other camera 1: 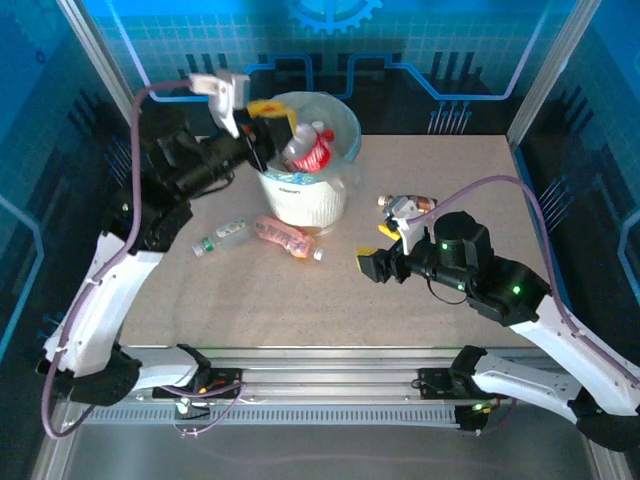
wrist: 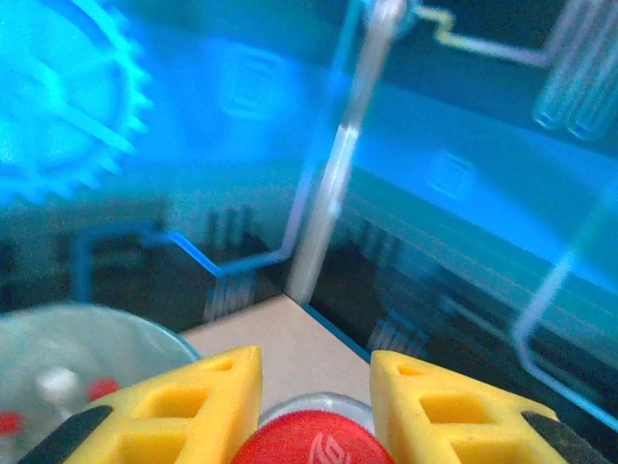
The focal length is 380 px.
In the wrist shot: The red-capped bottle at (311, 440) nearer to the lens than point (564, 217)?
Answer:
Yes
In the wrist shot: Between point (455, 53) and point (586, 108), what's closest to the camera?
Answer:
point (586, 108)
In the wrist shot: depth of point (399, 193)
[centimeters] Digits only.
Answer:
81.6
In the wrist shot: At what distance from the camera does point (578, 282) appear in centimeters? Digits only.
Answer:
62.1
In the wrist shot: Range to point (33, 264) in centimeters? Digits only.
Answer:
52.7
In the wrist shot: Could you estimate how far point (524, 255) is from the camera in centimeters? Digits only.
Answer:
66.9
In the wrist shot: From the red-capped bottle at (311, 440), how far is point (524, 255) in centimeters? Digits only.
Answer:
71.3
